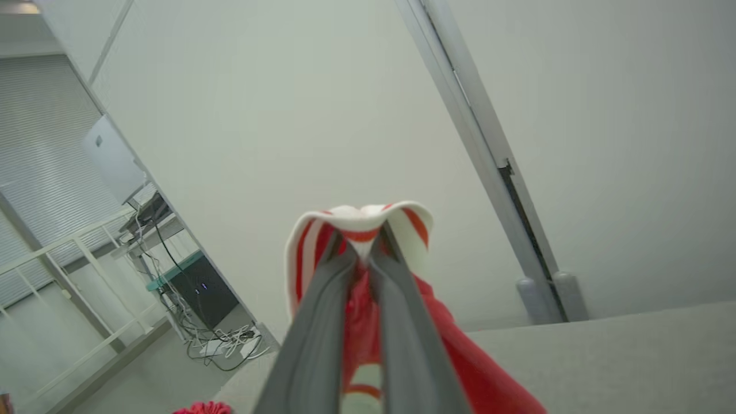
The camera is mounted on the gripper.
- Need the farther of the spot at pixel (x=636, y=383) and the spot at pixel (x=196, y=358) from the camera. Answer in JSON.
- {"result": "spot at pixel (x=196, y=358)"}
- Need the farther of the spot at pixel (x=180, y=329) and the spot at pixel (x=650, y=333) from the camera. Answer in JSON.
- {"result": "spot at pixel (x=180, y=329)"}
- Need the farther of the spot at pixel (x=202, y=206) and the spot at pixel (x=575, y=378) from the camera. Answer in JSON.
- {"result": "spot at pixel (x=202, y=206)"}
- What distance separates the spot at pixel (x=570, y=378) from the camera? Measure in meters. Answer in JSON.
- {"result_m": 0.241}
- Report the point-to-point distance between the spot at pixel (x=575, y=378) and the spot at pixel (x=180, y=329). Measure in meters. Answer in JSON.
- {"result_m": 2.226}
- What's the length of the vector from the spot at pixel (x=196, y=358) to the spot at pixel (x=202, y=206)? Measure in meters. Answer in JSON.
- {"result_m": 1.167}
